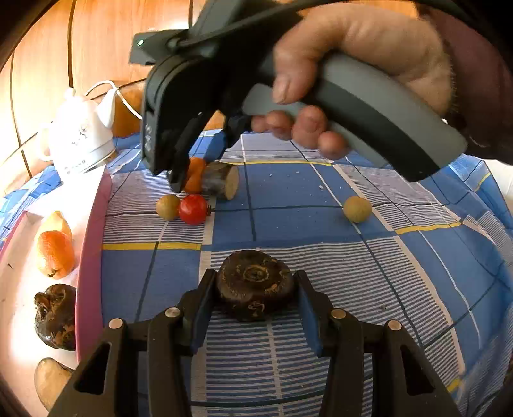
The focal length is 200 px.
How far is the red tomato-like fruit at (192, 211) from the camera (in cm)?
16.7
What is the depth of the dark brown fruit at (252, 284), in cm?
10.4
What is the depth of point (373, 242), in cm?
14.9
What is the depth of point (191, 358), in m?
0.079
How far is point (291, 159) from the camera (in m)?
0.278
